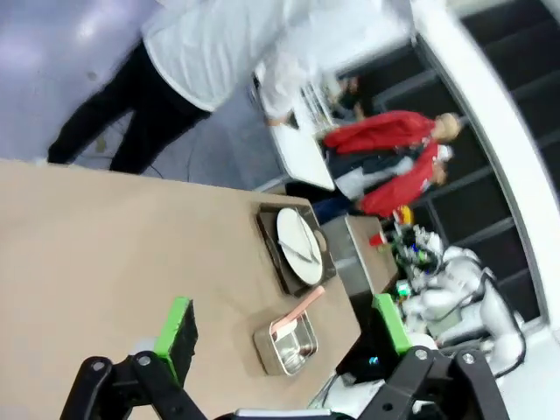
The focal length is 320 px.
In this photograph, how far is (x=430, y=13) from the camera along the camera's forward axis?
3587 mm

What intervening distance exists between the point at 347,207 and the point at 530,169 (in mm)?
2836

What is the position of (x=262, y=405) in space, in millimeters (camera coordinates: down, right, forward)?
(390, -35, 571)

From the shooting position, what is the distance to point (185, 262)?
1.920 feet

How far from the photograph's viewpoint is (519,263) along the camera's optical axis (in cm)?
324.9

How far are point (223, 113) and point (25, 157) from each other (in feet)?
6.276

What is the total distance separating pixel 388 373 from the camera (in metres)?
0.108

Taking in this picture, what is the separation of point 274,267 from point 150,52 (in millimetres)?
714

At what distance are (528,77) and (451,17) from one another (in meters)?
1.407

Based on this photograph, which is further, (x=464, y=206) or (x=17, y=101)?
(x=464, y=206)

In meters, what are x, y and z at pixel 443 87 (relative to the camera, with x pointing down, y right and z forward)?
(-1.730, 2.234, 3.701)

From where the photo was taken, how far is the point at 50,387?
279mm

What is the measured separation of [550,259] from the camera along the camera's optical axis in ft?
9.412

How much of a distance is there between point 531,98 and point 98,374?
4721 mm

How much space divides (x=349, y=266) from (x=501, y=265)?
110.76 inches

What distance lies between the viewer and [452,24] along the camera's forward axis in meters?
3.461

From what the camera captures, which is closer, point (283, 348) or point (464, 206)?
point (283, 348)

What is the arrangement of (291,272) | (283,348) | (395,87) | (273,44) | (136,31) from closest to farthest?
(283,348)
(273,44)
(291,272)
(136,31)
(395,87)

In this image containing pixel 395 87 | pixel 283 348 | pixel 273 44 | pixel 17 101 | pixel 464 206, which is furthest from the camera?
pixel 395 87

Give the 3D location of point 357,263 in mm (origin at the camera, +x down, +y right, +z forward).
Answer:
(312, 500, 1978)

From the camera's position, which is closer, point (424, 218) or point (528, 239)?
point (528, 239)

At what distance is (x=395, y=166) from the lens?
189.3 centimetres

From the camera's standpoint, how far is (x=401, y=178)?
1877 mm
